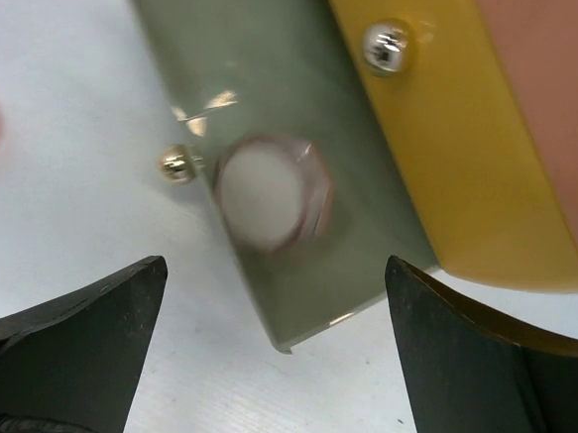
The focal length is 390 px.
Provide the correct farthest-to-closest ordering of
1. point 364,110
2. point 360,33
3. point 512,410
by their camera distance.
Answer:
point 364,110 > point 360,33 > point 512,410

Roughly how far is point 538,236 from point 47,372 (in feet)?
0.516

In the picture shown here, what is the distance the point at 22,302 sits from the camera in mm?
247

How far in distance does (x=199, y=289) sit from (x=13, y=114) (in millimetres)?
169

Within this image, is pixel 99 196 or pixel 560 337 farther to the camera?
pixel 99 196

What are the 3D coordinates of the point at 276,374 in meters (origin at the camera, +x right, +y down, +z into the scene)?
(-0.009, 0.112, 0.272)

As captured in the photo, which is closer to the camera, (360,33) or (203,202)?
(360,33)

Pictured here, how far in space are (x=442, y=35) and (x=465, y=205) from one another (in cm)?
7.1

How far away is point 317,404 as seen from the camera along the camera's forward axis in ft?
0.903

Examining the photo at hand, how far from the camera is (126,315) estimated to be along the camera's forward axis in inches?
4.59

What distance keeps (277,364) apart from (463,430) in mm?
202

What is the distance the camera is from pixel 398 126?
0.194 meters

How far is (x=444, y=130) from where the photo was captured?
0.164 meters

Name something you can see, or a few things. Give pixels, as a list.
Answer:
- pulled-out grey drawer (300, 100)
- small jar (266, 193)

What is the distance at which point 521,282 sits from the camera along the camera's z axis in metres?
0.159

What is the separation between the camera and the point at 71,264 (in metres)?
0.254

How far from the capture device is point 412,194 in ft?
0.675

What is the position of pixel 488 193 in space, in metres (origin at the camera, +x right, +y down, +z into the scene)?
(0.080, -0.009, 0.155)
